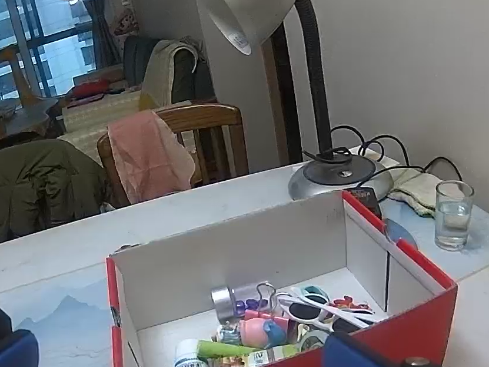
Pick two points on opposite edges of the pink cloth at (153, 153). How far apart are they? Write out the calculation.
Physical size ≈ 21.3 cm
Opposite edges: (115, 166), (181, 144)
Apparent size = √((181 - 115)² + (166 - 144)²) = 70 px
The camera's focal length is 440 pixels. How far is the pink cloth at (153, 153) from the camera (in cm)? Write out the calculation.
Depth = focal length · physical size / apparent size = 440 · 21.3 / 70 = 133.9 cm
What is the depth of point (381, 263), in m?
0.425
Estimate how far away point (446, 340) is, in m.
0.327
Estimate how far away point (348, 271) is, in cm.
52.0
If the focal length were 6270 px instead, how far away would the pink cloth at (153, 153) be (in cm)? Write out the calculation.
Depth = focal length · physical size / apparent size = 6270 · 21.3 / 70 = 1907.9 cm
